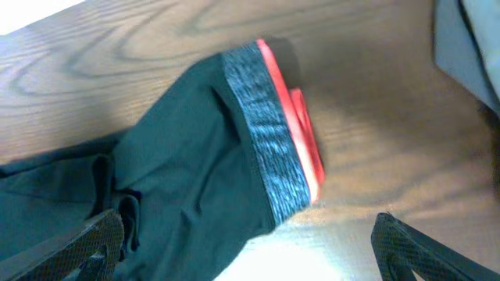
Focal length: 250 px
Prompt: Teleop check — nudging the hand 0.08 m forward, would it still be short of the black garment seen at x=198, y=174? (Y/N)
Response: Y

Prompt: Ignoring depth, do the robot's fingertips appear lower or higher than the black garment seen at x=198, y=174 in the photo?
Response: The robot's fingertips are lower in the photo.

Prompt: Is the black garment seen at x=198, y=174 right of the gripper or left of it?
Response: It's left for the black garment seen at x=198, y=174.

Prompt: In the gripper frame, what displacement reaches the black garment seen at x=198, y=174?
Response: It's 0.051 m to the left, 0.070 m down and 0.151 m forward.

